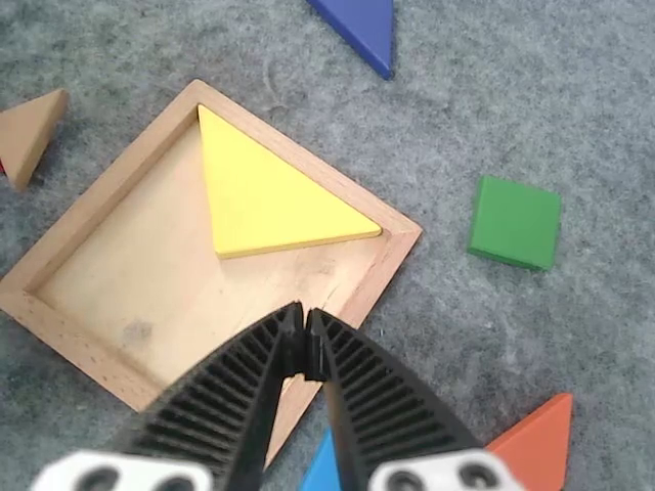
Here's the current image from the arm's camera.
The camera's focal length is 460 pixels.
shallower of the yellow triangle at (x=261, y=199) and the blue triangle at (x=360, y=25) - The yellow triangle
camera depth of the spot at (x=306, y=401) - 18 centimetres
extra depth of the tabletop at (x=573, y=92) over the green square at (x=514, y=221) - 3 centimetres
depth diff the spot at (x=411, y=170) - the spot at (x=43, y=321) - 4 centimetres
